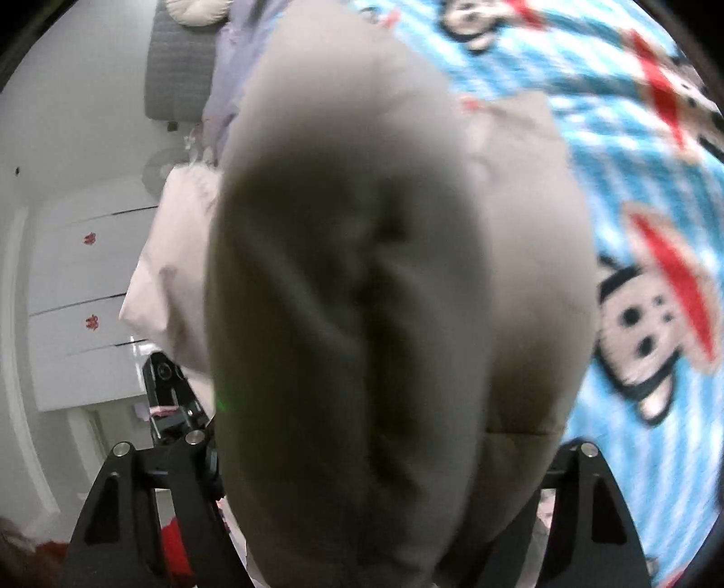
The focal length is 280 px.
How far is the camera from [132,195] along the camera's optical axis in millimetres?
1559

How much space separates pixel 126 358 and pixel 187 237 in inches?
86.36

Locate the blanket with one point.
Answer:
[656,235]

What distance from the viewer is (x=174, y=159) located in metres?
1.57

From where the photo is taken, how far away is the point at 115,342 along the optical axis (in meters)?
1.48

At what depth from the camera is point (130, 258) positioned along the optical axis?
1.61 metres

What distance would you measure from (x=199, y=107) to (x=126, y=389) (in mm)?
2019

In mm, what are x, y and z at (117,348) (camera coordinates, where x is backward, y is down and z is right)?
(-1491, 292, -1746)

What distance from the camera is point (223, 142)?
768mm

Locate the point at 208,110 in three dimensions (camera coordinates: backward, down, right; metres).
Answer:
(-1.062, -1.070, -0.785)

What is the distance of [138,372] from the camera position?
158.9cm

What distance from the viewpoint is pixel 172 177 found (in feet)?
0.36

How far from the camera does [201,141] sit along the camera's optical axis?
142.7cm
